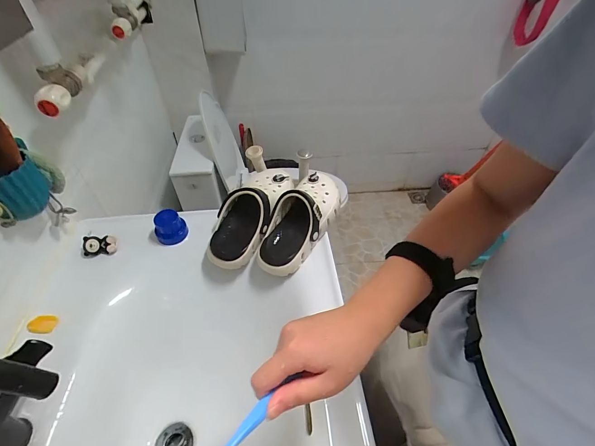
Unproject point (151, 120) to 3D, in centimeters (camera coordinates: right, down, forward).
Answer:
(-53.3, -37.7, 113.4)

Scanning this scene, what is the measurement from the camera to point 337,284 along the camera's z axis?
2.138ft

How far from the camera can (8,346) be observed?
0.46 metres

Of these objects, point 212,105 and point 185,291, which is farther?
point 212,105

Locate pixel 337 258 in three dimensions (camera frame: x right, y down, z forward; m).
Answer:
(0.202, 0.182, 1.564)

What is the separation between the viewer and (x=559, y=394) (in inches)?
8.35

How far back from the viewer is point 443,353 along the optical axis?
353 mm

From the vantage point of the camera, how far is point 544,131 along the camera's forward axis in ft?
0.78

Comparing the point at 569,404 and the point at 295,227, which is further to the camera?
the point at 295,227

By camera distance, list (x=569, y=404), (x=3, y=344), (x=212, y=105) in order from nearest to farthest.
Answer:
1. (x=569, y=404)
2. (x=3, y=344)
3. (x=212, y=105)

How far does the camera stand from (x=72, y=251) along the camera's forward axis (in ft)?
1.98

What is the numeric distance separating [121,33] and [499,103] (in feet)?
3.01

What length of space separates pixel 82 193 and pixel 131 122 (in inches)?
17.89

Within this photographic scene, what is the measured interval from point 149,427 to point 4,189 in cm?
43.0

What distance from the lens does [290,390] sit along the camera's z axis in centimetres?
24.6

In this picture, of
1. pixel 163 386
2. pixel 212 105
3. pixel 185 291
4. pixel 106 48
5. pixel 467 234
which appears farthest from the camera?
pixel 212 105

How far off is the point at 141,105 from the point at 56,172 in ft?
2.03

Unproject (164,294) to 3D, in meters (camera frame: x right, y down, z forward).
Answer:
(-0.261, 0.141, 0.609)

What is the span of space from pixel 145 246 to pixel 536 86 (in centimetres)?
63.9

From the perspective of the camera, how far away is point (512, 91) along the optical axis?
0.765 feet

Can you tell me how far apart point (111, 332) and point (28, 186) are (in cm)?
27.2

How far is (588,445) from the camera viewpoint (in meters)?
0.19

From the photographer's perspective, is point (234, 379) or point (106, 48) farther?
point (106, 48)
